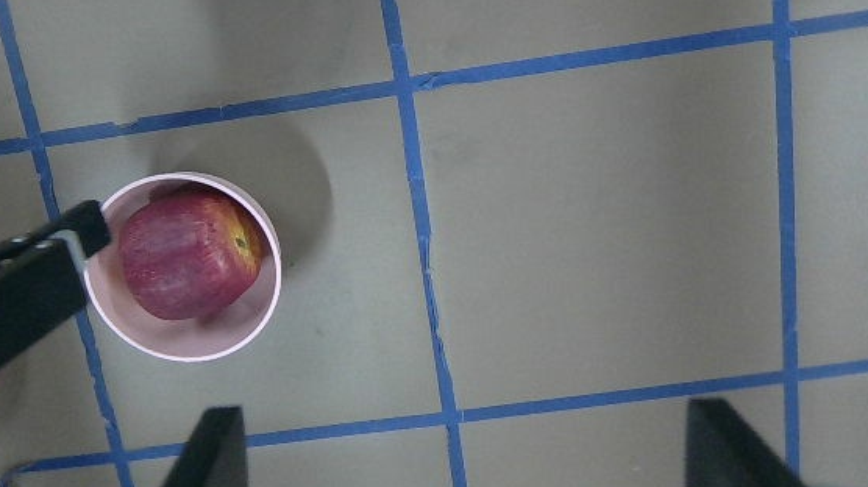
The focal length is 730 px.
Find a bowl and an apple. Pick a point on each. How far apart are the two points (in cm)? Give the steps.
Bowl: pixel (202, 339), depth: about 46.4 cm
Apple: pixel (191, 248), depth: about 42.2 cm
Gap across the image: about 6.3 cm
Depth gap = 46.4 - 42.2 = 4.2 cm
Distance = sqrt(gap across the image^2 + depth gap^2) = sqrt(6.3^2 + 4.2^2) = 7.6 cm
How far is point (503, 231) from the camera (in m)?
0.482
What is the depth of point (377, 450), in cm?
52.4
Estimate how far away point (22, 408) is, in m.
0.524
